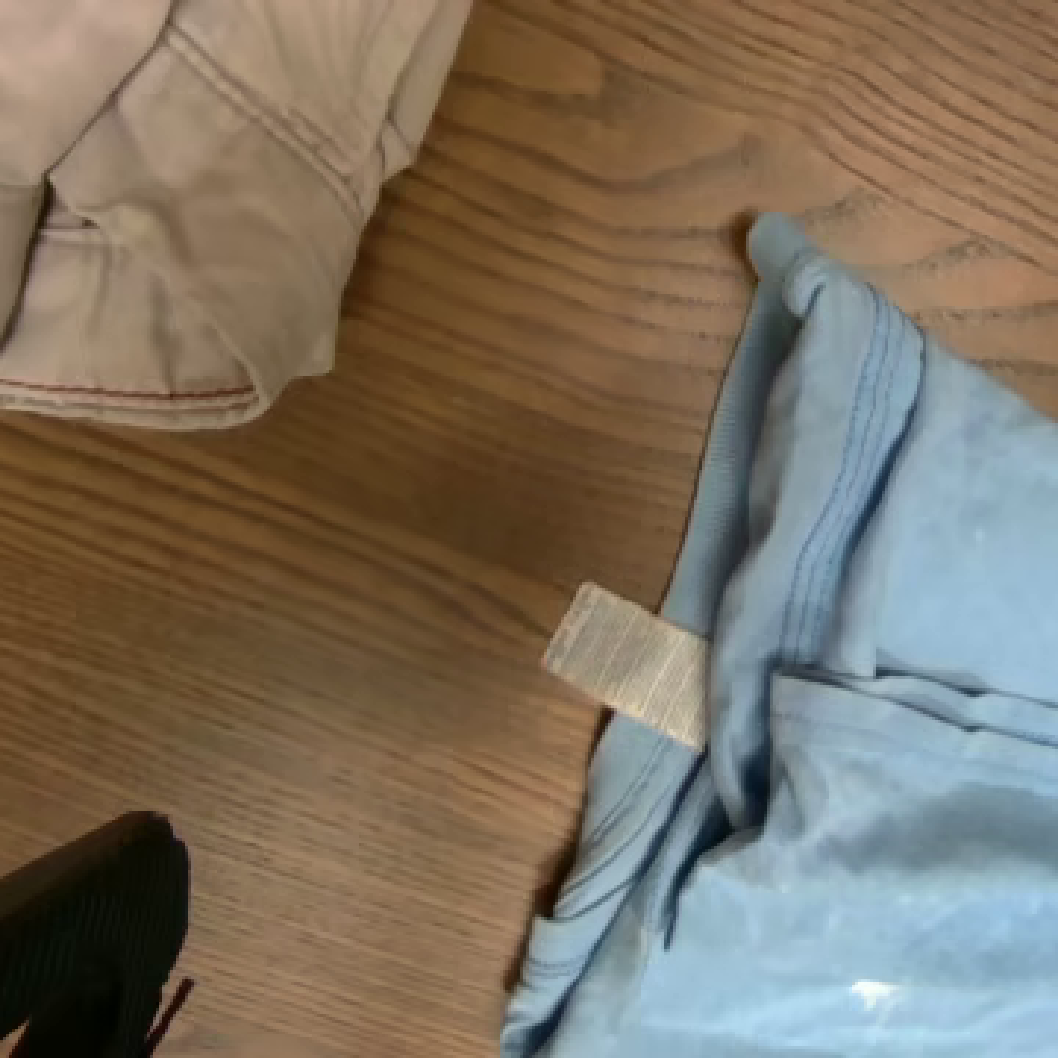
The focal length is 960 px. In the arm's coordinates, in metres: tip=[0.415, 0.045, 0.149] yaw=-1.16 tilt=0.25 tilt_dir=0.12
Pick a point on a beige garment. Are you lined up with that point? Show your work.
Beige garment: at (42, 189)
Spot straight below the gripper: (596, 534)
Error right in the picture: about -0.099 m
Error up in the picture: about 0.075 m
Picture right, in the arm's axes = (cos(yaw), sin(yaw)) = (cos(-1.16), sin(-1.16)) = (0.399, -0.917)
Picture up, in the arm's axes = (-sin(yaw), cos(yaw)) = (0.917, 0.399)
Move = error right * picture right + error up * picture up = -0.099 * (0.399, -0.917) + 0.075 * (0.917, 0.399) = (0.029, 0.121) m
Target = tip + move = (0.415, 0.045) + (0.029, 0.121) = (0.444, 0.166) m
Length of the move = sqrt(0.029^2 + 0.121^2) = 0.124 m
Lined up (within 0.02 m)? 0.124 >= 0.02, so no
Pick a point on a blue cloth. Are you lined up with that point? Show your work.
Blue cloth: at (1035, 671)
Spot straight below the gripper: (596, 534)
Error right in the picture: about 0.115 m
Error up in the picture: about -0.034 m
Picture right, in the arm's axes = (cos(yaw), sin(yaw)) = (cos(-1.16), sin(-1.16)) = (0.399, -0.917)
Picture up, in the arm's axes = (-sin(yaw), cos(yaw)) = (0.917, 0.399)
Move = error right * picture right + error up * picture up = 0.115 * (0.399, -0.917) + (-0.034) * (0.917, 0.399) = (0.015, -0.119) m
Target = tip + move = (0.415, 0.045) + (0.015, -0.119) = (0.430, -0.074) m
Length of the move = sqrt(0.015^2 + (-0.119)^2) = 0.120 m
Lined up (within 0.02 m)? 0.120 >= 0.02, so no
